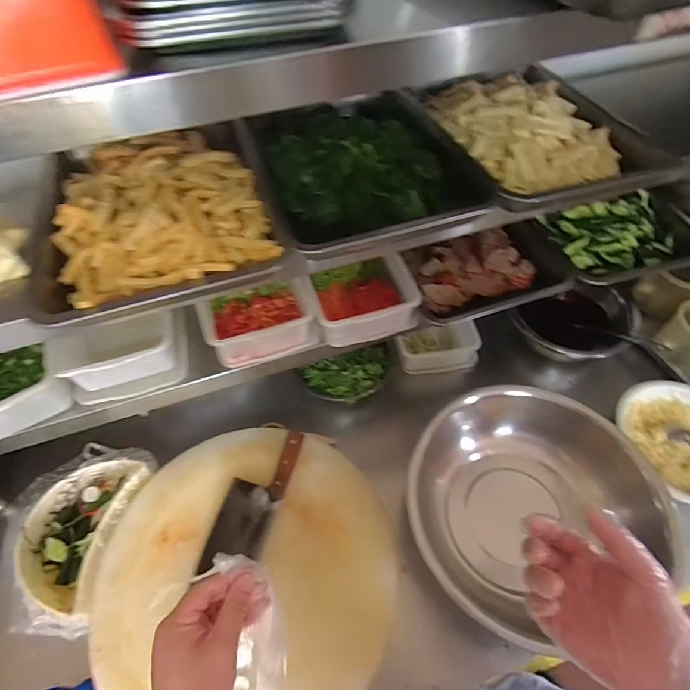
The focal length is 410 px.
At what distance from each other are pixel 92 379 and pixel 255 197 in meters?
0.387

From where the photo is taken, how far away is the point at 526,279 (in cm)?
75.1

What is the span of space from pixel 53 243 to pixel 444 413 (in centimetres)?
60.7

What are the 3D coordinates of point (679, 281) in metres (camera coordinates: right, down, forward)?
(0.758, -0.144, 0.931)

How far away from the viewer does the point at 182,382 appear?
2.290 feet

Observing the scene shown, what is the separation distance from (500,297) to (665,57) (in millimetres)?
878

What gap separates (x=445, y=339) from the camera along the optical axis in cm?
96.1

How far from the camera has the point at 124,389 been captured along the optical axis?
27.79 inches

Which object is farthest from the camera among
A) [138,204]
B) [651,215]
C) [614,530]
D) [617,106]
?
[617,106]

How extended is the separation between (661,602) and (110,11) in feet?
2.132

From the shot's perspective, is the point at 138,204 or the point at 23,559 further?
the point at 23,559

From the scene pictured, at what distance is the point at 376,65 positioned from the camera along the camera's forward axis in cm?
93.6

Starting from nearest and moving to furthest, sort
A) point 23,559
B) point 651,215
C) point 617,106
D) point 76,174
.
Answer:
point 76,174 < point 23,559 < point 651,215 < point 617,106

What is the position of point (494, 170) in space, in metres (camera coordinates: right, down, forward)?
(0.214, -0.249, 0.586)

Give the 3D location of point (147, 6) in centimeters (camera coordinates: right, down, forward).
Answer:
(-16.9, -29.0, 35.2)

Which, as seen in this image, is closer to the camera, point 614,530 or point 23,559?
point 614,530

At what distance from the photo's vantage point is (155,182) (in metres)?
0.520

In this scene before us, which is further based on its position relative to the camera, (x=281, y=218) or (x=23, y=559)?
(x=23, y=559)

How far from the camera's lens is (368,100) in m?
0.735

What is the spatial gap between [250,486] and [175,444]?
28.9cm

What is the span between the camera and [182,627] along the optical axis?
37.6 cm

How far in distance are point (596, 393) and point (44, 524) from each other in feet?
3.731

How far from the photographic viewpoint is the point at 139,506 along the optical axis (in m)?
0.713
